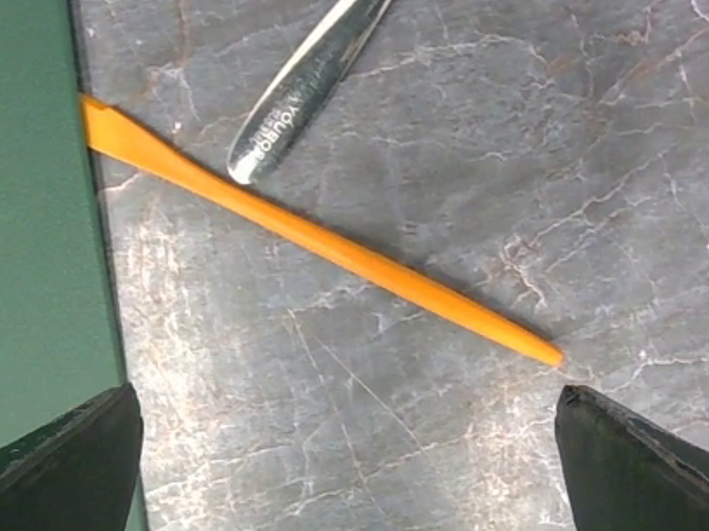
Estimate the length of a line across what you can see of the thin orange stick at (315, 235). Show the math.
Real span ≈ 16.0 cm
Edges: (85, 120), (563, 359)
Apparent span = √((563 − 85)² + (359 − 120)²) = 534 px
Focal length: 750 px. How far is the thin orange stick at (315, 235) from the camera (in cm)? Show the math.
Distance = focal length × real span / apparent span = 750 × 16.0 / 534 = 22.5 cm
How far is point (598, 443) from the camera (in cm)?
12.3
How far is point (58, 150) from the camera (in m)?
0.228
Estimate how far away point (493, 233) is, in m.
0.221
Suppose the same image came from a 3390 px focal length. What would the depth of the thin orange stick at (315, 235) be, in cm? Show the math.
Distance = focal length × real span / apparent span = 3390 × 16.0 / 534 = 101.6 cm
